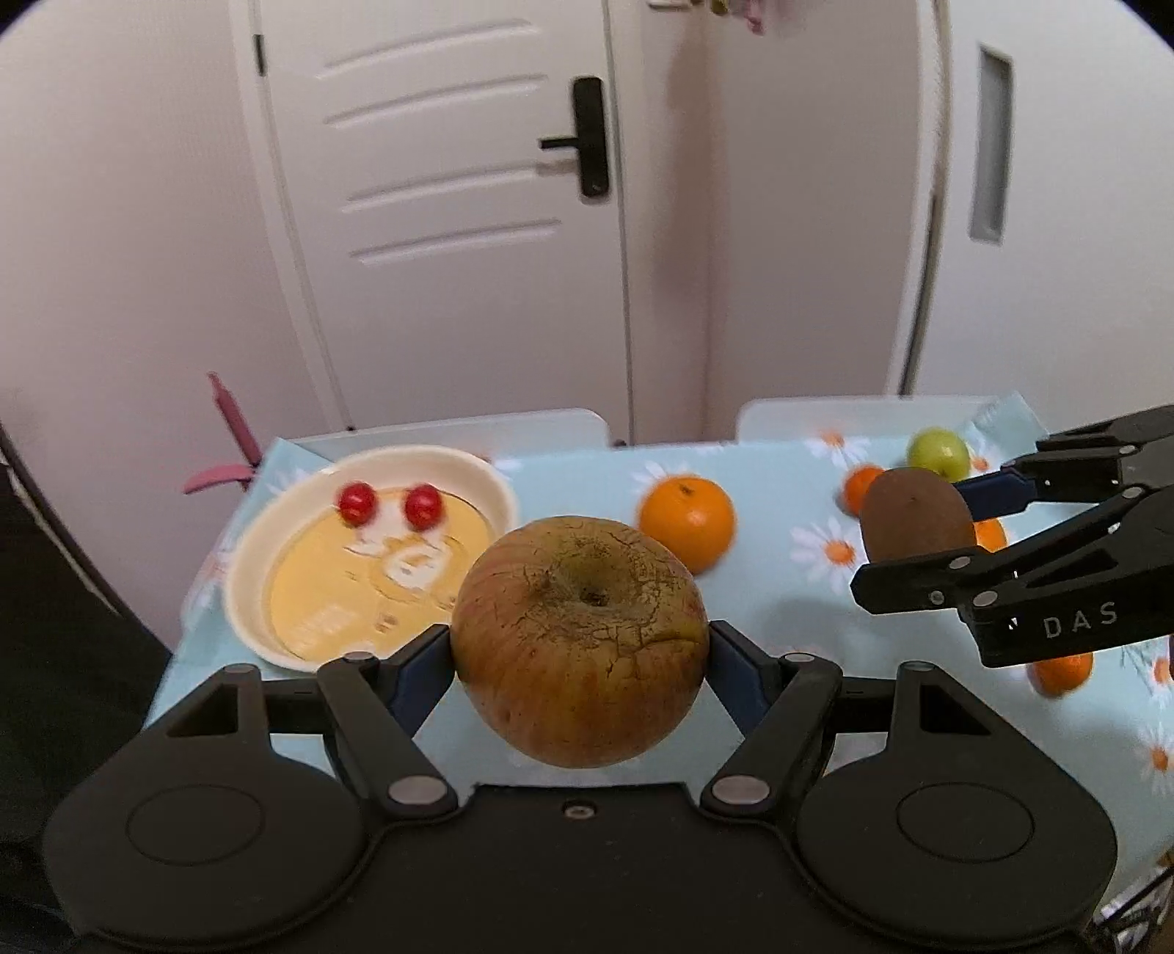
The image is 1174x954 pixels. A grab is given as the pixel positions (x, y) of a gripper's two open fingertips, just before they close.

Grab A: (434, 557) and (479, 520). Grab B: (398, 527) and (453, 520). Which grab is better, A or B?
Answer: B

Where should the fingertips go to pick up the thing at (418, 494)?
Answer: [[392, 528], [459, 506]]

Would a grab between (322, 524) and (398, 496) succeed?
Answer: Yes

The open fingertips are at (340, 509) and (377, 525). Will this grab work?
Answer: Yes

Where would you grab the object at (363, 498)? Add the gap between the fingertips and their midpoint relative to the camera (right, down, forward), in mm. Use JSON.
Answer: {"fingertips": [[323, 528], [399, 498]], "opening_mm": 62, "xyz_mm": [-161, 3, 380]}

